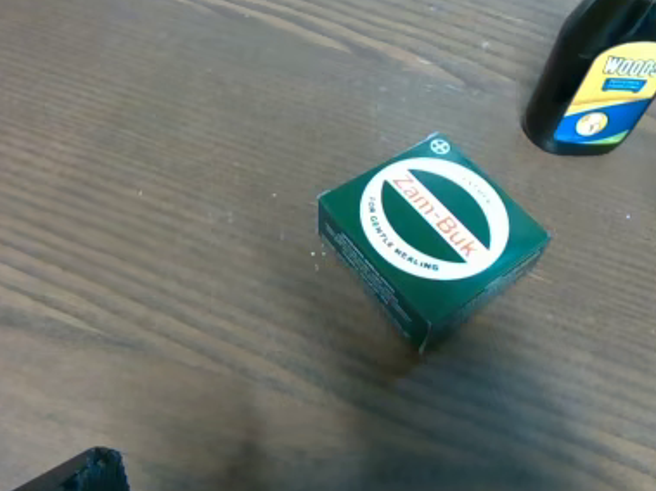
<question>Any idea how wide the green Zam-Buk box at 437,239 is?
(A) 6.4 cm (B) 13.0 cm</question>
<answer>(A)</answer>
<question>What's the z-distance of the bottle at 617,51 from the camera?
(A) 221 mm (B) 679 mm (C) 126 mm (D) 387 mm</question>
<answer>(A)</answer>
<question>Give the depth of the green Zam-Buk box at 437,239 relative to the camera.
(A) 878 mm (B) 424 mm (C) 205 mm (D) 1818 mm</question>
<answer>(C)</answer>
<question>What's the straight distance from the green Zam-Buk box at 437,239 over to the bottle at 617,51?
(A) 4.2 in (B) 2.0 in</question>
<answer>(A)</answer>
